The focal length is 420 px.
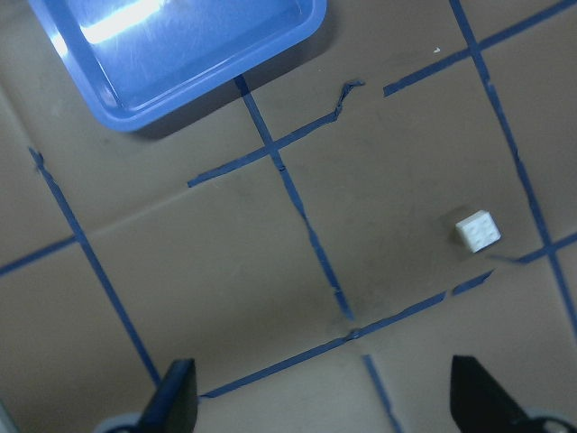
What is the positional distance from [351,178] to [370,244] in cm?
7.8

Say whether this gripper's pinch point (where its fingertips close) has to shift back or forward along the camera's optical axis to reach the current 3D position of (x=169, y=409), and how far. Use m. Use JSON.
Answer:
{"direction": "back", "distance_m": 0.045}

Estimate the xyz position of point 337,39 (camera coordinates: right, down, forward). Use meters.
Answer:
(0.050, -0.187, 0.442)

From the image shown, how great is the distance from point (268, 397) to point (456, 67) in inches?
17.01

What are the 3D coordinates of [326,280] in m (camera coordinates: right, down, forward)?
(0.042, 0.073, 0.482)

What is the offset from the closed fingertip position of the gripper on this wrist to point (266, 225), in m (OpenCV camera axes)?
(-0.039, -0.047, 0.313)

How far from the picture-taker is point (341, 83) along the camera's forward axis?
0.449 m

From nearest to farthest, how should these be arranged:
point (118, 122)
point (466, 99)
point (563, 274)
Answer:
point (118, 122) → point (466, 99) → point (563, 274)

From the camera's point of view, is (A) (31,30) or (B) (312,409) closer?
(A) (31,30)

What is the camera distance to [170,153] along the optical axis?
1.512ft

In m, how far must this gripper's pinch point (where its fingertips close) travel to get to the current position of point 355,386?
0.378

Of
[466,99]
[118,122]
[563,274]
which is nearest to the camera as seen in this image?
[118,122]

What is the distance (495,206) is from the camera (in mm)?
469

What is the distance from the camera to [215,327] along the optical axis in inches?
19.34

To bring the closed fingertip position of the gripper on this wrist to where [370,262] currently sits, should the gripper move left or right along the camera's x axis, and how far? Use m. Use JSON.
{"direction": "right", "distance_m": 0.079}

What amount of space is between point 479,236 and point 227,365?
322mm

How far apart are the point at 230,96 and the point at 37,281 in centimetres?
30.8

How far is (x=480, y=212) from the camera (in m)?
0.459

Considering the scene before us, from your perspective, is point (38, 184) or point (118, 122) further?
point (38, 184)

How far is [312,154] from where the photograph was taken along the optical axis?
0.461 m

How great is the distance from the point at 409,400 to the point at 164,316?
1.015 feet

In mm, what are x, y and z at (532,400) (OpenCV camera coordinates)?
(293, 223, 506)

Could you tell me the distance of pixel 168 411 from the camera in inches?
4.48

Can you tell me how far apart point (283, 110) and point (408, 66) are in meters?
0.141

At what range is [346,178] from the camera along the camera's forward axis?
1.524 feet

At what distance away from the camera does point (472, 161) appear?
0.462 meters

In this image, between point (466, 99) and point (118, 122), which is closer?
point (118, 122)
